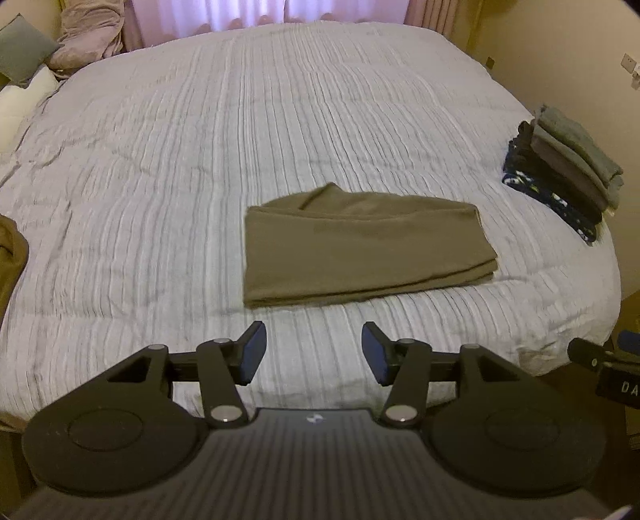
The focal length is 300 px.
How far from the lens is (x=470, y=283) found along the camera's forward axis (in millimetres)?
449

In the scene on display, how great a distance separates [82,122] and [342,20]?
5.353ft

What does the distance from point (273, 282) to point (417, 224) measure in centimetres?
25.8

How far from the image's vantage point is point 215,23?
1.332 metres

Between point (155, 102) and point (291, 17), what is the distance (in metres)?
1.276

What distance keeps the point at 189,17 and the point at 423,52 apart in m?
1.382

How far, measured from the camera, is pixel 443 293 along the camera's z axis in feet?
1.428

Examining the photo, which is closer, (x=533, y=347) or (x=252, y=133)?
(x=533, y=347)

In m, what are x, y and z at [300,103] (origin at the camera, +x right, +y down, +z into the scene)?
(-0.040, -0.396, 0.703)

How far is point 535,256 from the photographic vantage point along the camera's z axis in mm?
482

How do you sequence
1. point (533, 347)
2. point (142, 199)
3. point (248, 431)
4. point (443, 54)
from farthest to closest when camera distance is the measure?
point (443, 54), point (142, 199), point (533, 347), point (248, 431)

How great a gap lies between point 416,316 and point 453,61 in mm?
1112

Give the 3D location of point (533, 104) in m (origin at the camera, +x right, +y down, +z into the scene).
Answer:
(1.508, -1.051, 1.447)

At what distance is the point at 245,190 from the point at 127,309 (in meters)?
0.304

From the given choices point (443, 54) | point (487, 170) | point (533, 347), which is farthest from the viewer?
point (443, 54)

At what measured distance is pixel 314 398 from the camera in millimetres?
344

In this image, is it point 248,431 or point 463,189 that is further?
point 463,189

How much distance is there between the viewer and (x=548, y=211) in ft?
1.772

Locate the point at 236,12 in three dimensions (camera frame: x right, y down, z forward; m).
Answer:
(-0.482, -1.474, 1.303)

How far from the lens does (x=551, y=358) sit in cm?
42.3

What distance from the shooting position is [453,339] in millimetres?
381

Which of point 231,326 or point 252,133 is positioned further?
point 252,133

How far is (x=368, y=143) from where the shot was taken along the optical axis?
63.1 cm
